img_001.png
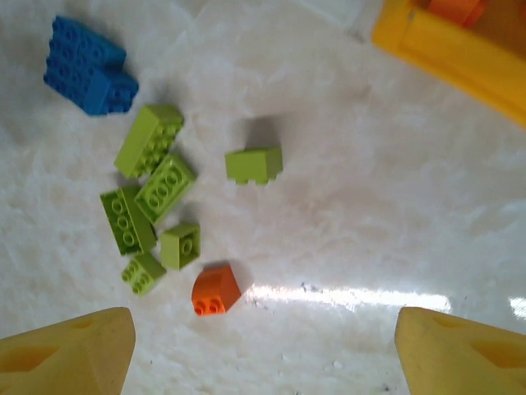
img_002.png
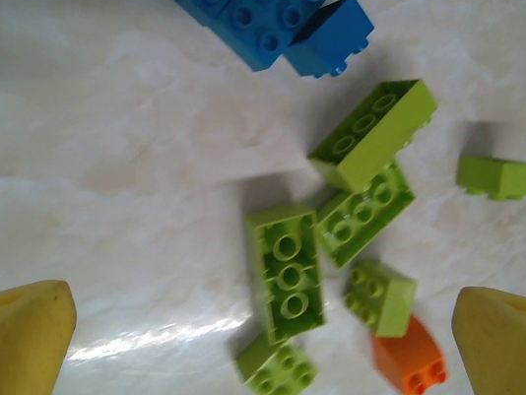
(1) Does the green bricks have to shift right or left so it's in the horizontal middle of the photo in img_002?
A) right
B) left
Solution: B) left
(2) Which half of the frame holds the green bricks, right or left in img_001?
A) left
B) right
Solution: A) left
